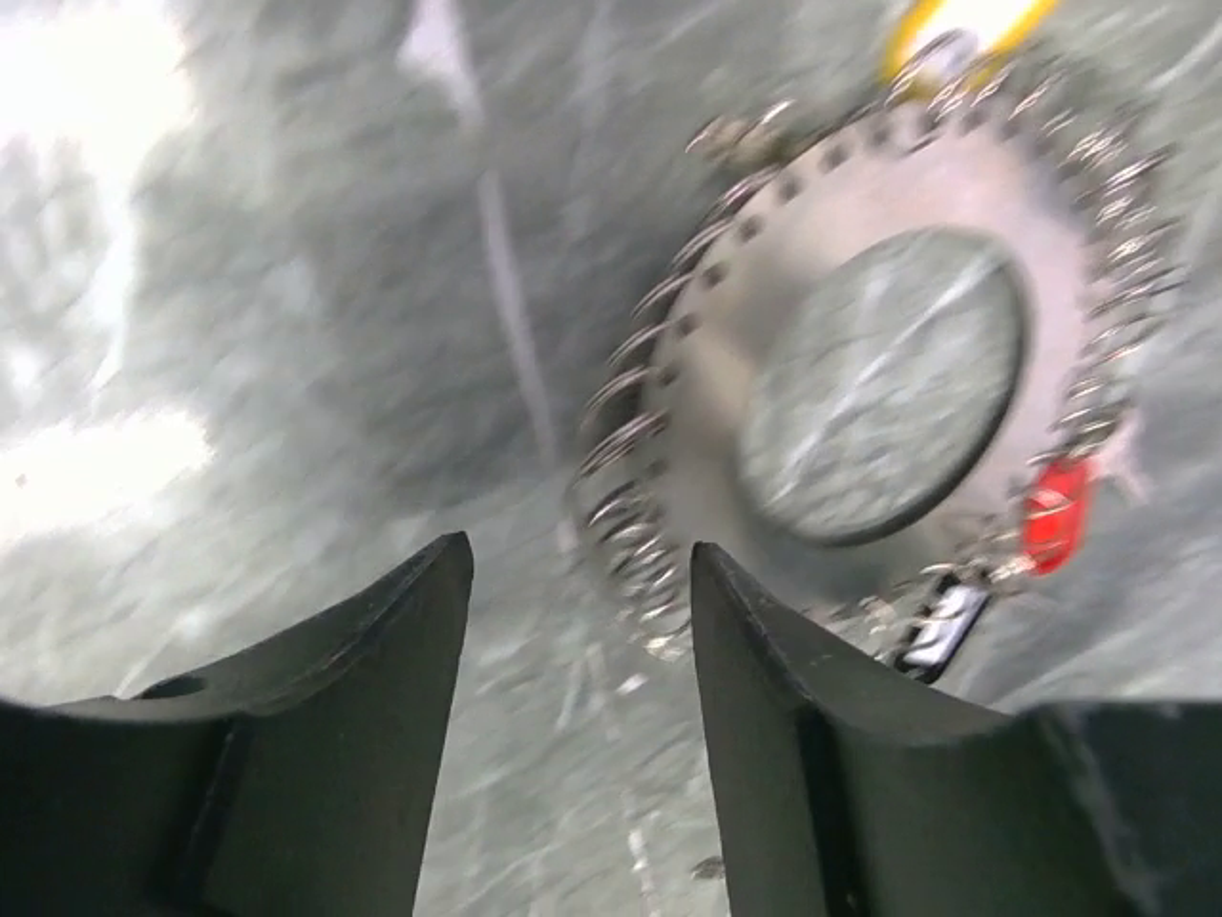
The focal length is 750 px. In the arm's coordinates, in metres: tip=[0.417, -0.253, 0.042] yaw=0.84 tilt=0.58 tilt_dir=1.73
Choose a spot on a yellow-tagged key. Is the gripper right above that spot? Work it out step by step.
Yellow-tagged key: pixel (990, 27)
Going straight down, the gripper lands at: (539, 495)
Error right in the picture ~ 0.101 m
Error up in the picture ~ 0.097 m
Picture right, in the arm's axes = (cos(yaw), sin(yaw)) = (cos(0.84), sin(0.84)) = (0.667, 0.745)
Picture up, in the arm's axes = (-sin(yaw), cos(yaw)) = (-0.745, 0.667)
Move = error right * picture right + error up * picture up = 0.101 * (0.667, 0.745) + 0.097 * (-0.745, 0.667) = (-0.005, 0.140) m
New position = tip + move = (0.417, -0.253) + (-0.005, 0.140) = (0.412, -0.113) m
Distance to move = sqrt((-0.005)**2 + 0.140**2) = 0.140 m
Lined up (within 0.02 m)? 0.140 >= 0.02, so no
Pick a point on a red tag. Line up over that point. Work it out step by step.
Red tag: pixel (1058, 501)
Going straight down, the gripper lands at: (539, 495)
Error right in the picture ~ 0.174 m
Error up in the picture ~ -0.034 m
Picture right, in the arm's axes = (cos(yaw), sin(yaw)) = (cos(0.84), sin(0.84)) = (0.667, 0.745)
Picture up, in the arm's axes = (-sin(yaw), cos(yaw)) = (-0.745, 0.667)
Move = error right * picture right + error up * picture up = 0.174 * (0.667, 0.745) + (-0.034) * (-0.745, 0.667) = (0.141, 0.107) m
New position = tip + move = (0.417, -0.253) + (0.141, 0.107) = (0.558, -0.146) m
Distance to move = sqrt(0.141**2 + 0.107**2) = 0.177 m
Lined up before the move (within 0.02 m)? 0.177 >= 0.02, so no
